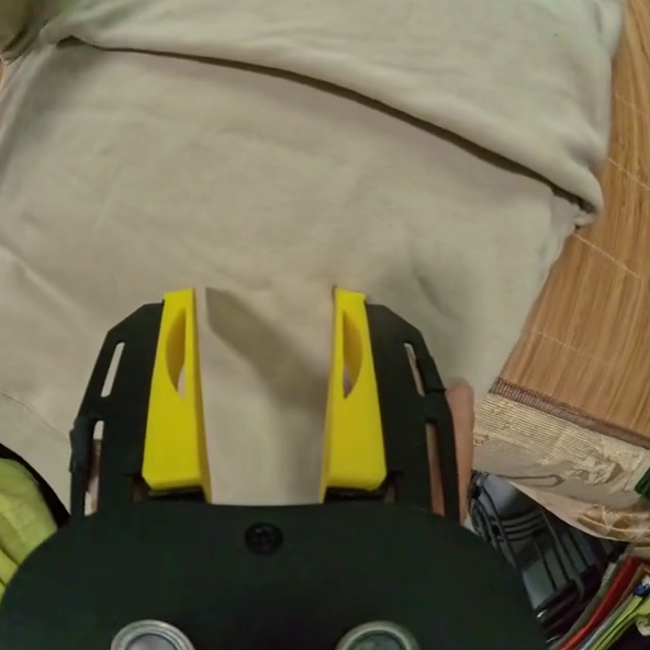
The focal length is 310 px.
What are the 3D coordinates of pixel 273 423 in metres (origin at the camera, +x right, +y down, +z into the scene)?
(-0.040, 0.082, 0.244)

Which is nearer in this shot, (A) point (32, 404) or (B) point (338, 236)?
(B) point (338, 236)

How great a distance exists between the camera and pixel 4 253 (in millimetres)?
243

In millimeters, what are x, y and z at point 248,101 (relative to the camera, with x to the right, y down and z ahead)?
(-52, -172, 192)

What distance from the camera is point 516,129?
16.3cm

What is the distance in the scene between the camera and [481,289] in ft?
0.649

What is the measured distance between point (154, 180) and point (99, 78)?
0.506 feet

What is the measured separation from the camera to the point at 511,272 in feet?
0.626

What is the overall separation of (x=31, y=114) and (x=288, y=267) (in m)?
0.386

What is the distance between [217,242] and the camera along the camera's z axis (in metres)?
0.215

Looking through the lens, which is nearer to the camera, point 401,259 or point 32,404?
point 401,259

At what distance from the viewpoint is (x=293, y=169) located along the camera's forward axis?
200 millimetres

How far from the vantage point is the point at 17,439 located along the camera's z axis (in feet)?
0.827

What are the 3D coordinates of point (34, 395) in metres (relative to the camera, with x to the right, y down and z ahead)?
(-0.355, 0.098, 0.262)

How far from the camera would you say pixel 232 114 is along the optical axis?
0.194 metres

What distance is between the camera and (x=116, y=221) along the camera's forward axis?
217 millimetres

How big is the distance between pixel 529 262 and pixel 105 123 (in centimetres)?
37.4

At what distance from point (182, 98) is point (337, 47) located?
133 mm

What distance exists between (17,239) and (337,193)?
38.3cm
